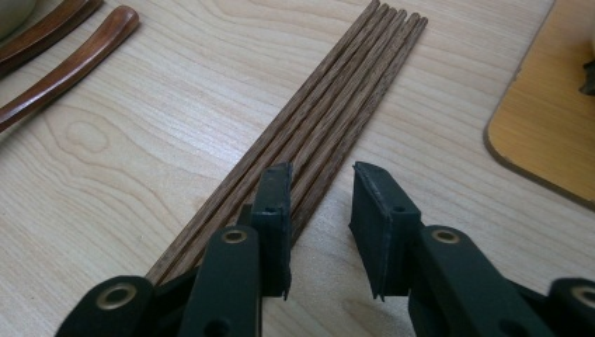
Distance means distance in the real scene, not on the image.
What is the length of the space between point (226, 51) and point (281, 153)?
68 millimetres

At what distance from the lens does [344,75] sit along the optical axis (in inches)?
5.47

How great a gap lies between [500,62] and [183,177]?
0.15 meters

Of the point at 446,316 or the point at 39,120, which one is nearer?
the point at 446,316

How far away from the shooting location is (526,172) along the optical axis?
11.7 centimetres

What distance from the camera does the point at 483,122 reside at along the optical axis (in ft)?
0.42

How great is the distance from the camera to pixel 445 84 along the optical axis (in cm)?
13.8

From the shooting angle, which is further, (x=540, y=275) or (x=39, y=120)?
(x=39, y=120)

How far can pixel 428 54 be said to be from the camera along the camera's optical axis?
146 millimetres

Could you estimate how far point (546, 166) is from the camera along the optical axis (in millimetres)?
117

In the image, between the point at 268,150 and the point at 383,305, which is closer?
the point at 383,305

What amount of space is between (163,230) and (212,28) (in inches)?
4.26

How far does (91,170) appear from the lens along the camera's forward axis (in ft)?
0.44

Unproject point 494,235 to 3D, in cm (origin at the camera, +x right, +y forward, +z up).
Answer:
(7.3, 11.1, -2.5)

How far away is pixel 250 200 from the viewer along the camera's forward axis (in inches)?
4.70

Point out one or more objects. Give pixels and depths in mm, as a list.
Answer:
- orange coaster (540,132): 123 mm

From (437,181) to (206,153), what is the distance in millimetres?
96

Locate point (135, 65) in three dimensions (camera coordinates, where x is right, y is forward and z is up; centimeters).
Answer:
(-8.3, 15.6, 5.3)
